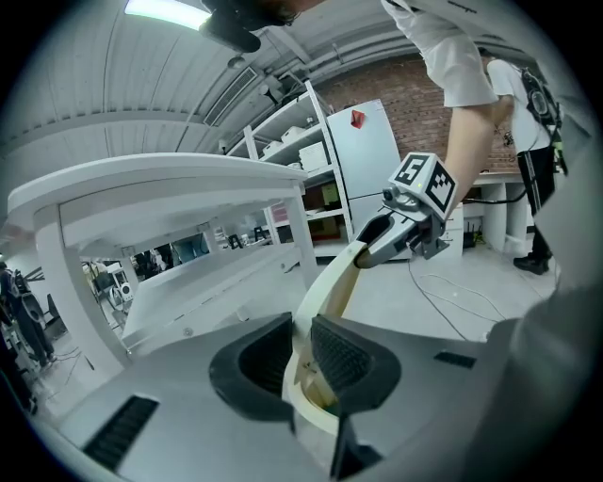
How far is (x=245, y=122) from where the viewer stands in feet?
6.888

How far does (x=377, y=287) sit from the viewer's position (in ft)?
3.317

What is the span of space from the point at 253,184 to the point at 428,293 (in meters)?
1.177

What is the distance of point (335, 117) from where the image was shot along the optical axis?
1082mm

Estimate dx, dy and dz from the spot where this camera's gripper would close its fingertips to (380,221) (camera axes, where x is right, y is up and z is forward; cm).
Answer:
(13.2, 9.0, 11.7)

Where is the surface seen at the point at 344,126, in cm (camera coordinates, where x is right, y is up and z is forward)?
(41.8, 109.7, 108.4)

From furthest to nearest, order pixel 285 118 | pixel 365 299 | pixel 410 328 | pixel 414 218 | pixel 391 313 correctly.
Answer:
pixel 285 118 → pixel 365 299 → pixel 391 313 → pixel 410 328 → pixel 414 218

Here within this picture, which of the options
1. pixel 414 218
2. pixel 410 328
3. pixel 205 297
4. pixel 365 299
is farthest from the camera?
pixel 365 299

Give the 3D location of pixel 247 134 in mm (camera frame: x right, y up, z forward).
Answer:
(-718, 1492, 1598)

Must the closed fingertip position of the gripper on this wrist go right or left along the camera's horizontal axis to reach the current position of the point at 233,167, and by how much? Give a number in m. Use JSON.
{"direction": "left", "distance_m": 0.119}

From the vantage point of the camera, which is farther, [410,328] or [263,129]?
[263,129]

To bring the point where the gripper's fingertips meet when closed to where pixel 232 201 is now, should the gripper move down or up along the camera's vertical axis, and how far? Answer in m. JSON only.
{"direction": "up", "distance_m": 0.128}

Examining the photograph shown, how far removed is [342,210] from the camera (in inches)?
52.39

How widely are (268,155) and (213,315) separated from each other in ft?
6.087

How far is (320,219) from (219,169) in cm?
195.2

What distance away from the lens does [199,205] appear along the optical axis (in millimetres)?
189

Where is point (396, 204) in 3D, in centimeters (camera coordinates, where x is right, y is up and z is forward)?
(15.0, 5.9, 19.2)

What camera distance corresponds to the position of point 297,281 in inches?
57.45

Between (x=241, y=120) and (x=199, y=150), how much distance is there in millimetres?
1698

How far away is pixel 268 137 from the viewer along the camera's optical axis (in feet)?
5.893

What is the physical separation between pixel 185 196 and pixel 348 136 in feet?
4.776

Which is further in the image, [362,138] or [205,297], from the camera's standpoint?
[362,138]

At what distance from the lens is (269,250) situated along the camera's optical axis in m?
0.430

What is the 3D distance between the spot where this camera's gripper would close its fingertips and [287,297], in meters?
1.183

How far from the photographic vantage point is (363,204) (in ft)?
4.119

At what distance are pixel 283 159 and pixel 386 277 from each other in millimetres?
1873
